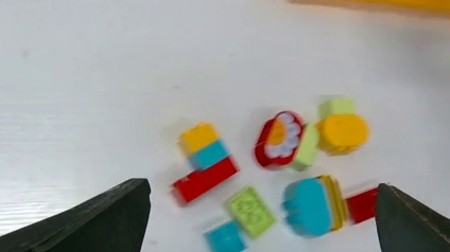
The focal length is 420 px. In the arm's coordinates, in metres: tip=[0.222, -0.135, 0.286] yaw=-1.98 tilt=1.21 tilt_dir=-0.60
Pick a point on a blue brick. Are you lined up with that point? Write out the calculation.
Blue brick: at (207, 157)
Going straight down, the gripper lands at: (141, 236)
Error right in the picture ≈ 0.050 m
Error up in the picture ≈ 0.075 m
Picture right, in the arm's axes = (cos(yaw), sin(yaw)) = (cos(-1.98), sin(-1.98)) = (-0.398, -0.917)
Picture up, in the arm's axes = (-sin(yaw), cos(yaw)) = (0.917, -0.398)
Move = error right × picture right + error up × picture up = 0.050 × (-0.398, -0.917) + 0.075 × (0.917, -0.398) = (0.049, -0.076) m
Target = tip + move = (0.222, -0.135) + (0.049, -0.076) = (0.271, -0.211) m
Length of the move = √(0.049² + (-0.076)²) = 0.090 m
Lined up (within 0.02 m)? 0.090 ≥ 0.02, so no
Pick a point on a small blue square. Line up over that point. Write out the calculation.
Small blue square: at (226, 243)
Going straight down, the gripper lands at: (141, 236)
Error right in the picture ≈ 0.079 m
Error up in the picture ≈ -0.005 m
Picture right, in the arm's axes = (cos(yaw), sin(yaw)) = (cos(-1.98), sin(-1.98)) = (-0.398, -0.917)
Picture up, in the arm's axes = (-sin(yaw), cos(yaw)) = (0.917, -0.398)
Move = error right × picture right + error up × picture up = 0.079 × (-0.398, -0.917) + (-0.005) × (0.917, -0.398) = (-0.036, -0.070) m
Target = tip + move = (0.222, -0.135) + (-0.036, -0.070) = (0.186, -0.205) m
Length of the move = √((-0.036)² + (-0.070)²) = 0.079 m
Lined up before the move (within 0.02 m)? 0.079 ≥ 0.02, so no
